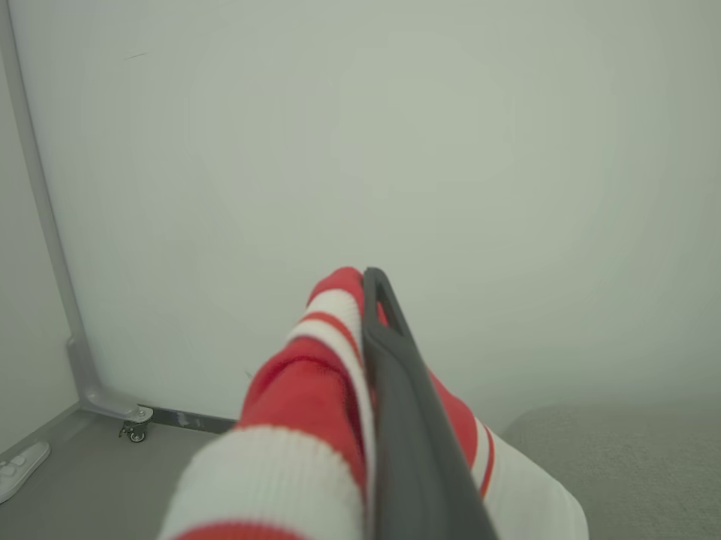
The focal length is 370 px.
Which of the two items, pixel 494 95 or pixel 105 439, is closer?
pixel 494 95

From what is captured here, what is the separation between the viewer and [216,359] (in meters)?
0.813

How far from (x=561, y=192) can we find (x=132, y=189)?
2.533 ft

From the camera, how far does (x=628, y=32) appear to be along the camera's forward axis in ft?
1.568

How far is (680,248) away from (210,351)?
0.863 metres

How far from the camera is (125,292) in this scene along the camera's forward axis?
803 millimetres

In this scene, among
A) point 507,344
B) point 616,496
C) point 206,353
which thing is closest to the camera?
point 616,496

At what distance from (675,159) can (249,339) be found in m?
0.774

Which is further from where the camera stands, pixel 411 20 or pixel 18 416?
pixel 18 416

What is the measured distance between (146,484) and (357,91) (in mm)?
869

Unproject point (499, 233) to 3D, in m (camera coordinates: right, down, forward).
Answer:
(0.219, -0.058, 0.602)

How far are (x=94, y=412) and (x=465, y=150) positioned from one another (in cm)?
100.1

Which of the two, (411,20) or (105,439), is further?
(105,439)

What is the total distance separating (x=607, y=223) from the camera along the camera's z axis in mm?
563

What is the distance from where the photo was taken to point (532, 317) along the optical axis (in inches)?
25.15

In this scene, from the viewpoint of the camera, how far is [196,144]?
657 millimetres

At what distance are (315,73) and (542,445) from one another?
1.927ft

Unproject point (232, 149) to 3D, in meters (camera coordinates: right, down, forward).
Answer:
(-0.228, -0.215, 0.646)

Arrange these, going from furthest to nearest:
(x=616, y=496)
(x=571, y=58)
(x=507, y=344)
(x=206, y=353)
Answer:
(x=206, y=353)
(x=507, y=344)
(x=571, y=58)
(x=616, y=496)

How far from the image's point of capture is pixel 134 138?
67.9 centimetres

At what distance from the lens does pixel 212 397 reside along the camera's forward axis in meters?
0.851

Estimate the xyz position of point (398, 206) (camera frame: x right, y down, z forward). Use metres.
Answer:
(0.062, -0.106, 0.621)

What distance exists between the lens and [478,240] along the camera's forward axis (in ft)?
2.007
